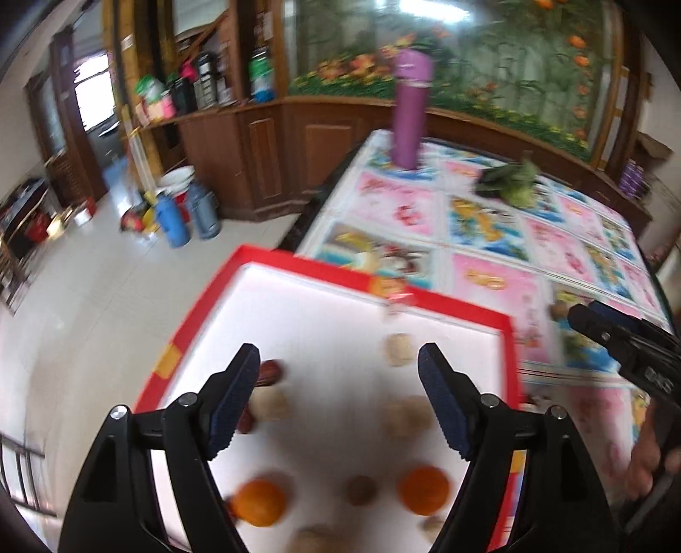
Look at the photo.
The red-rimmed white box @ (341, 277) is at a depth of 225 mm.
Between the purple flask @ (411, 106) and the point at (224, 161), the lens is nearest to the purple flask @ (411, 106).
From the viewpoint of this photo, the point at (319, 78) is 1012 mm away.
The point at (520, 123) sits 889 mm from the camera.
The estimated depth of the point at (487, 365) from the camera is 194 mm.
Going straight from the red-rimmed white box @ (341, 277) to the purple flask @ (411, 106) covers 335 mm.
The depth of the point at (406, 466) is 140 mm.
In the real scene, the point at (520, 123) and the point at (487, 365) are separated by 1355 mm, point to point.
